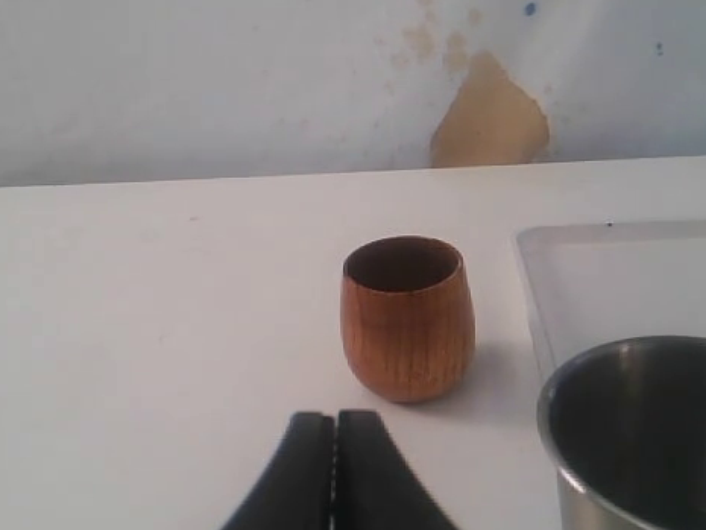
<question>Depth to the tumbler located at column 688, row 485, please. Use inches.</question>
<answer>11.3 in</answer>
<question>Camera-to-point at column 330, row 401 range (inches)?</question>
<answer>16.8 in</answer>
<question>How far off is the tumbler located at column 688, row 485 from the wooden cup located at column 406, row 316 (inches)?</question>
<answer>5.8 in</answer>
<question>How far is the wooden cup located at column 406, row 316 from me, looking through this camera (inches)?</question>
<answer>15.1 in</answer>
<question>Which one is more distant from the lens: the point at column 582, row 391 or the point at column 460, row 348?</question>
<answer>The point at column 460, row 348</answer>
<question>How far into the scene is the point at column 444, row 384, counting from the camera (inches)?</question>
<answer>15.9 in</answer>
